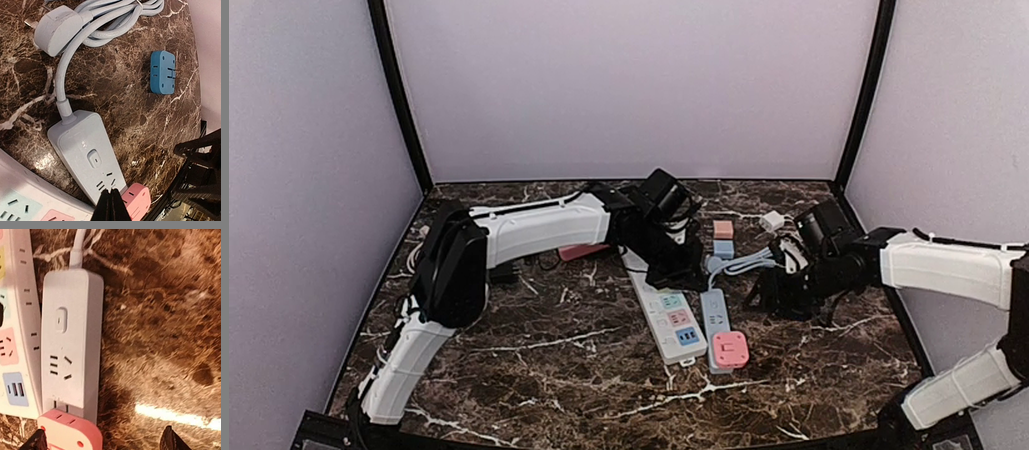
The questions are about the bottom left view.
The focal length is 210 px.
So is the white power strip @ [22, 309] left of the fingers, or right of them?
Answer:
Left
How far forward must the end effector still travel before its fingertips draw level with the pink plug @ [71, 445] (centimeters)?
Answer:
About 3.1 cm
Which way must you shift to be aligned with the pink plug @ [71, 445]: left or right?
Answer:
Left
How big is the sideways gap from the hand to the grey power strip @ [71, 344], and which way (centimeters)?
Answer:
Left by 2.4 cm
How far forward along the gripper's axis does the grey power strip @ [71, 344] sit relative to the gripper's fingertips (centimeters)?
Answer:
About 7.3 cm
